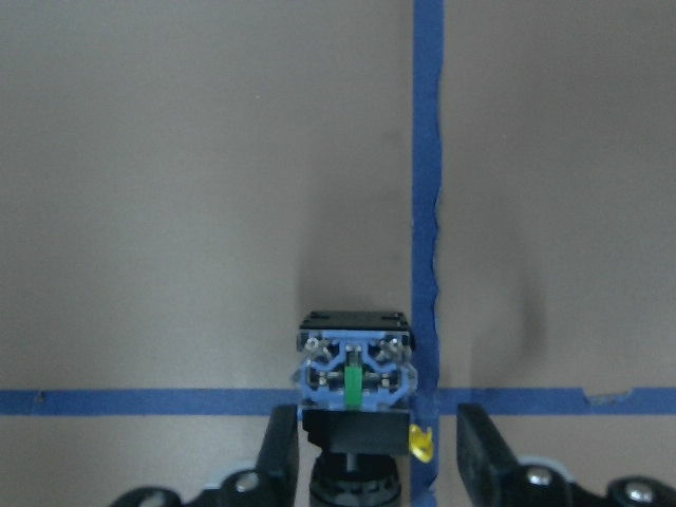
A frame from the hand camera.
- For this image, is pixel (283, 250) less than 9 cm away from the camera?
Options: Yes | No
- No
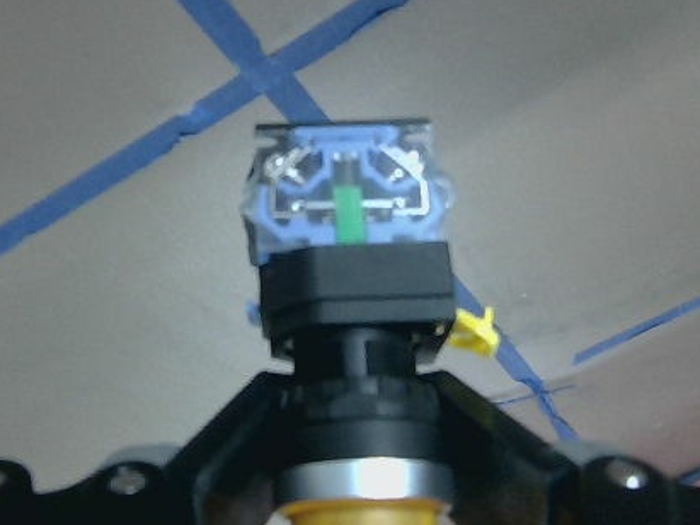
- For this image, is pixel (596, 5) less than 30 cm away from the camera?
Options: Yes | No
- Yes
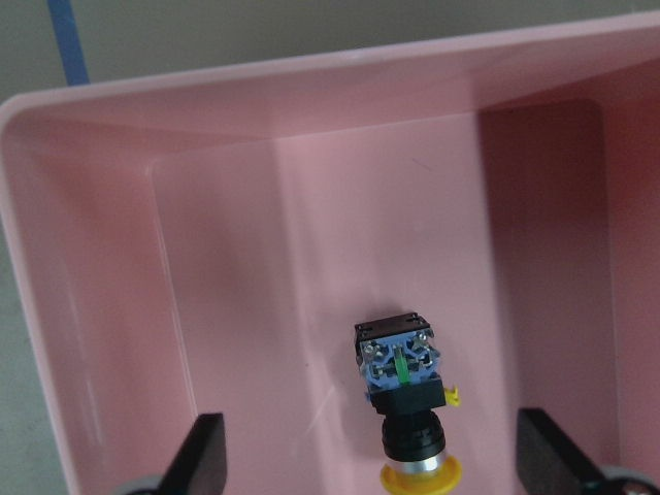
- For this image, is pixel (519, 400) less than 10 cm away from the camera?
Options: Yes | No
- No
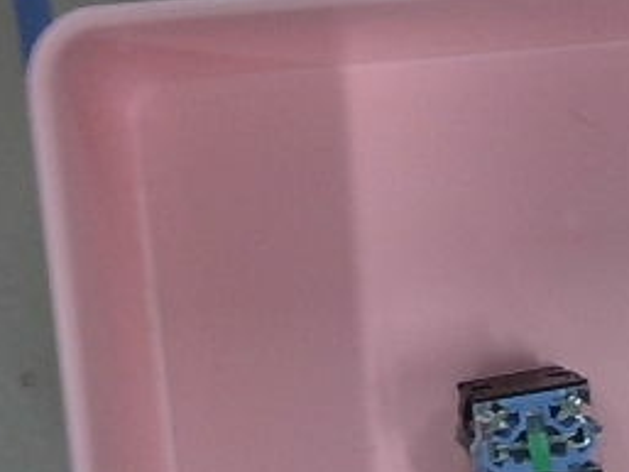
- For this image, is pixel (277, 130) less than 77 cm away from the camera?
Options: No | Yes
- Yes
